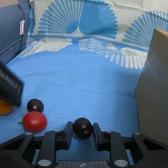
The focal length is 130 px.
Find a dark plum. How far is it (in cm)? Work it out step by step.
Pixel: (82, 128)
Opposite edges: (75, 120), (90, 136)
Size in pixels = √((90 − 75)² + (136 − 120)²) = 22 px
Actual size ≈ 2.5 cm
Distance = focal length × actual size / size in pixels = 130 × 2.5 / 22 = 14.8 cm
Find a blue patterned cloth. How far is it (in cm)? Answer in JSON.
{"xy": [84, 83], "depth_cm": 25.8}
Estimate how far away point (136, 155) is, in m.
0.074
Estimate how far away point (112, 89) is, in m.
0.252
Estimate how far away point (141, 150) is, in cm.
6.7
